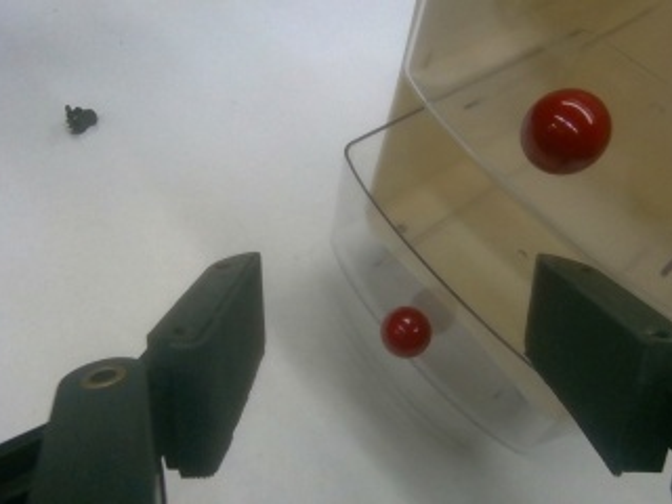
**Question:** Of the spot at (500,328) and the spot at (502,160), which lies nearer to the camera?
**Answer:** The nearer one is the spot at (502,160).

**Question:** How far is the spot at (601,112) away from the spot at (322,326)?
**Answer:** About 152 mm, straight-line.

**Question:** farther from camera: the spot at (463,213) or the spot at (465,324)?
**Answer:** Looks like the spot at (463,213).

